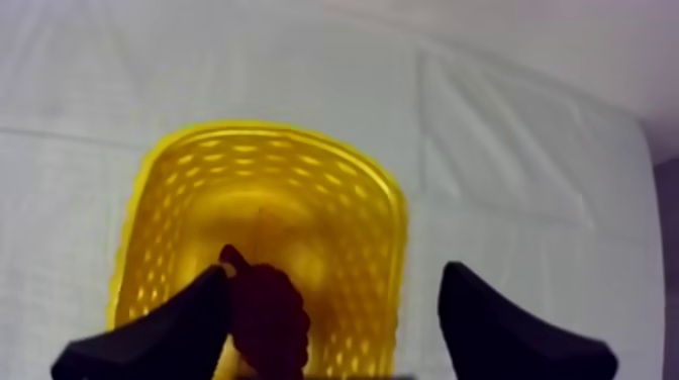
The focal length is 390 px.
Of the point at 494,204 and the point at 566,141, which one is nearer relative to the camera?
the point at 494,204

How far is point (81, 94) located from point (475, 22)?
44.4cm

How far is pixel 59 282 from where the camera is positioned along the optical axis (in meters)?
0.275

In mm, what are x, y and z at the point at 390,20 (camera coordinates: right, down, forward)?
(47, -198, 424)

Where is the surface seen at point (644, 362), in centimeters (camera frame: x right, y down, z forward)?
(43.6, 25.3, 42.2)

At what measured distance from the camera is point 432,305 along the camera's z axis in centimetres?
36.3

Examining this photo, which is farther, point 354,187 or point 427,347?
point 427,347

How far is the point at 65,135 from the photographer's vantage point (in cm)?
30.9

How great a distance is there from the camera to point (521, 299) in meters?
0.392

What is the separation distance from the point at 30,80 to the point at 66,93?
0.188ft

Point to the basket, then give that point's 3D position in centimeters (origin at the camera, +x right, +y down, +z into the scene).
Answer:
(396, 217), at (3.2, 1.8, 26.9)

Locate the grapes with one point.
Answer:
[269, 316]

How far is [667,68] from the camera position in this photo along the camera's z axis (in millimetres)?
430

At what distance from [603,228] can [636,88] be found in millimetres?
241

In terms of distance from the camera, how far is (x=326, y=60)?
1.316 ft

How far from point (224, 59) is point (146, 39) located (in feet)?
0.307

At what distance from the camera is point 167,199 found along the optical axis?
240 millimetres

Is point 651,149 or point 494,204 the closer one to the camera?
point 494,204

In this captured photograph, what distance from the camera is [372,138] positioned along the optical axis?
0.393 m
